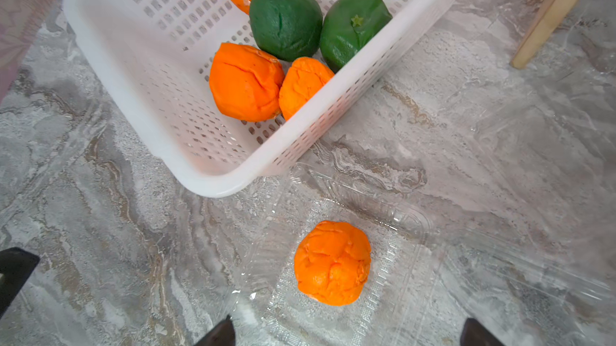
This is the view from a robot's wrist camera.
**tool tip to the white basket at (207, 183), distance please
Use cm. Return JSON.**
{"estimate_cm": 12.8}

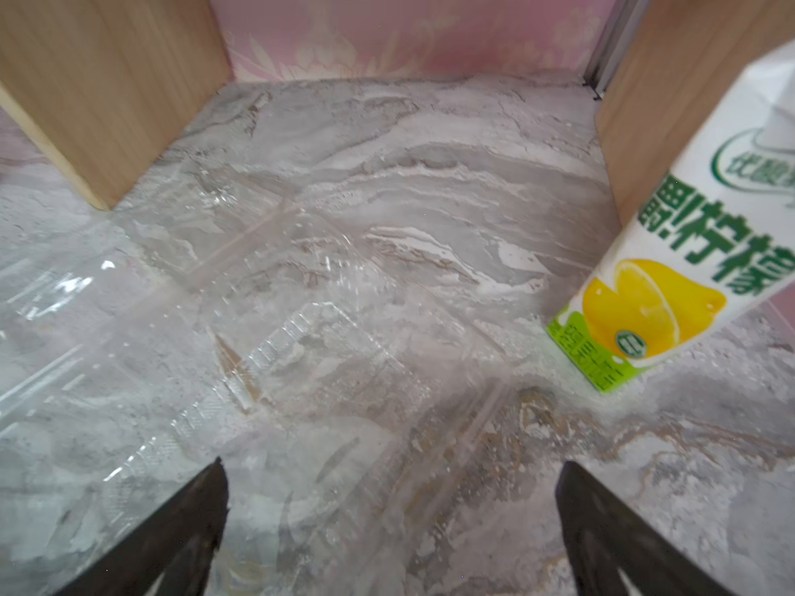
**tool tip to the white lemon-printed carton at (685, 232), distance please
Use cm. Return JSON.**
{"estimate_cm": 12.5}

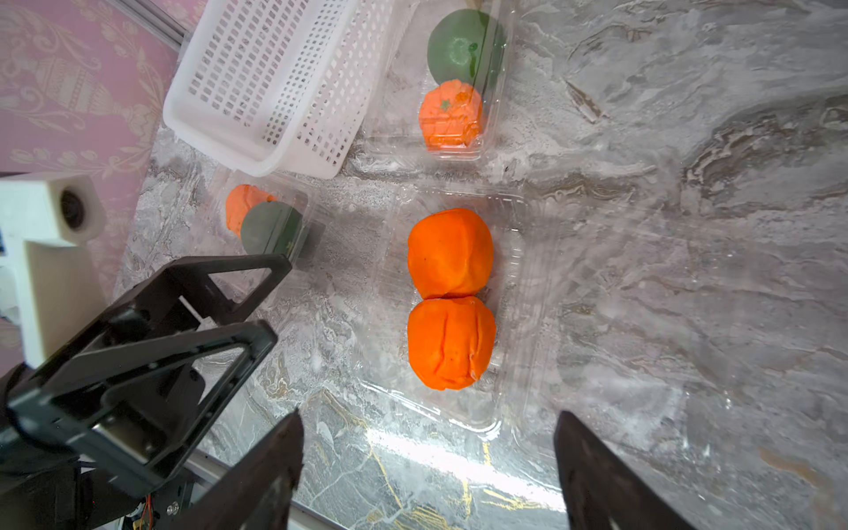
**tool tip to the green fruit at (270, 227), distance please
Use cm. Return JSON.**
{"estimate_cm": 28.0}

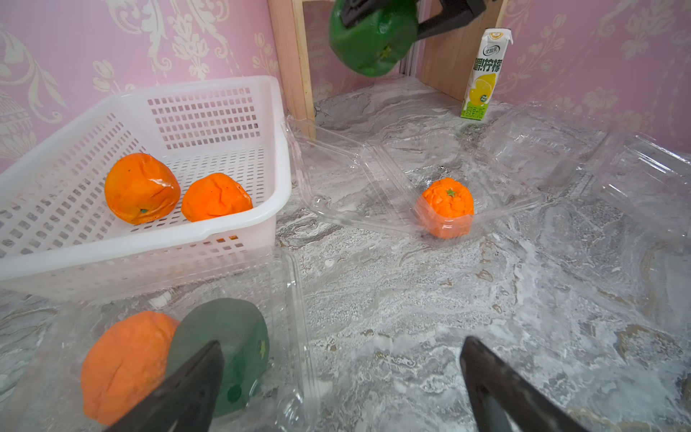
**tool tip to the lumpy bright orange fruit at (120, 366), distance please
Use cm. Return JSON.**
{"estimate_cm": 16.2}

